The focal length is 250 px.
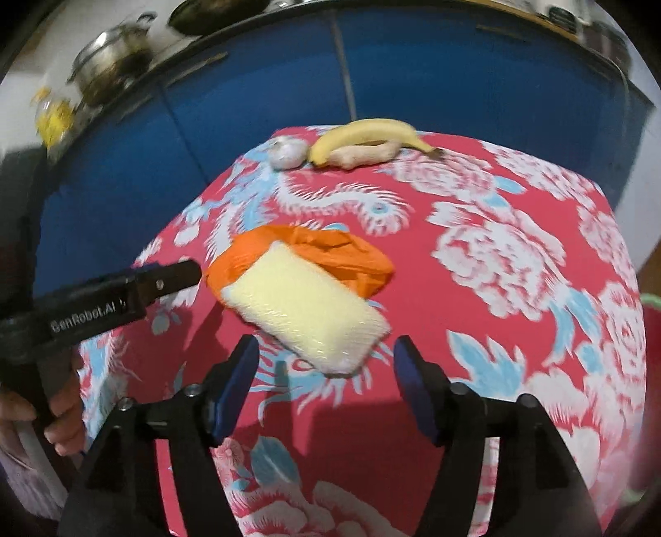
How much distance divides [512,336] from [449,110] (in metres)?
0.520

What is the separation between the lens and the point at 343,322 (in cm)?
13.4

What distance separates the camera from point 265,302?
0.135m

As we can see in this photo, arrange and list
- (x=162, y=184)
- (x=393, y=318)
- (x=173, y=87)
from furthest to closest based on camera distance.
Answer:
(x=162, y=184) > (x=173, y=87) > (x=393, y=318)

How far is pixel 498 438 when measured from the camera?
95mm

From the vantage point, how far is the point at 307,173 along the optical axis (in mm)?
287

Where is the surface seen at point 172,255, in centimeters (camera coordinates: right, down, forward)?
(-17.9, -2.1, 24.9)

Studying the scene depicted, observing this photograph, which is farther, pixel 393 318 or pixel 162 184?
pixel 162 184

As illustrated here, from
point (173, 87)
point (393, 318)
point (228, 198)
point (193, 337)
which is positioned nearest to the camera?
point (393, 318)

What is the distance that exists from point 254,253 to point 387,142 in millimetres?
222

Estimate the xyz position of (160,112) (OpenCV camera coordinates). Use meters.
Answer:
(-0.380, -0.364, 0.390)

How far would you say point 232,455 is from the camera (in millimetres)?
118

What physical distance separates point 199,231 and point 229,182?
10.2 cm

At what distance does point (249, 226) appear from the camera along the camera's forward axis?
9.65 inches

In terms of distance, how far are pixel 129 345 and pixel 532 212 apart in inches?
16.22

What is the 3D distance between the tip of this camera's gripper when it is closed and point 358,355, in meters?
0.017

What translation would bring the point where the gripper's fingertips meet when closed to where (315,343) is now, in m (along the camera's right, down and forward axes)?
(-0.008, -0.001, -0.002)

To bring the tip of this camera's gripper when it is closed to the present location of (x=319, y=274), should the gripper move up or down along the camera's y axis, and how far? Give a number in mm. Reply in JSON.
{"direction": "up", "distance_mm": 36}

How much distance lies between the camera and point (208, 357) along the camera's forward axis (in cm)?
16.3

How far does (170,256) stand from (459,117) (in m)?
0.609

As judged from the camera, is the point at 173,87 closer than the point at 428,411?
No

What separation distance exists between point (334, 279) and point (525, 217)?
19.4 cm

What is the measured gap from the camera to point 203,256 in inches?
9.20

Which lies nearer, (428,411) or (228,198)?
(428,411)

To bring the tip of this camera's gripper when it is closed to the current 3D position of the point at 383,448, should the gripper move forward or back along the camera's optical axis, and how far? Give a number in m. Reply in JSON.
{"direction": "back", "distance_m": 0.020}

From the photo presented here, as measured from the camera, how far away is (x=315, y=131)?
0.378 metres

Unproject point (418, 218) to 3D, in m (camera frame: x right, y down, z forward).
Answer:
(0.077, -0.047, 0.206)
